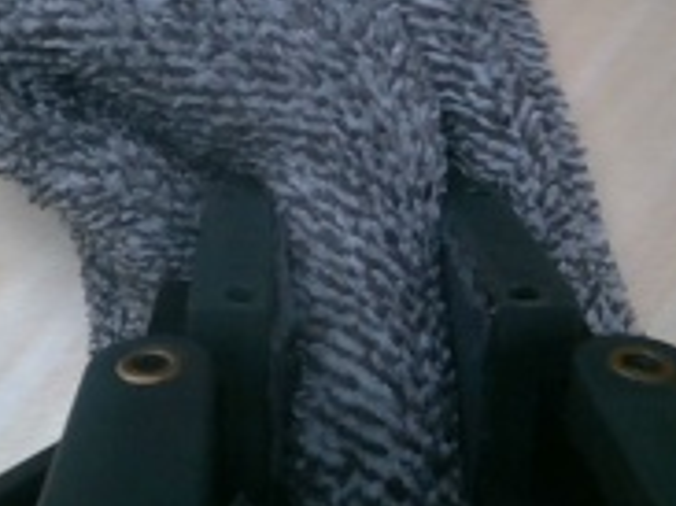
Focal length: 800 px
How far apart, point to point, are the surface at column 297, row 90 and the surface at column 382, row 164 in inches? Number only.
0.5
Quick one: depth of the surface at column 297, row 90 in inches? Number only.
3.2
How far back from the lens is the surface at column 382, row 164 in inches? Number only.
3.2
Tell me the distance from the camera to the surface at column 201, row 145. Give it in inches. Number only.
3.3
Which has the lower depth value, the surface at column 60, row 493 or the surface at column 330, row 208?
surface at column 60, row 493
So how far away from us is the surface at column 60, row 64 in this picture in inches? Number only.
3.2
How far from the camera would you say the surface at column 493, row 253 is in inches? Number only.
3.0
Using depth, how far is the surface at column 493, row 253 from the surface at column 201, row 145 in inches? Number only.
1.3
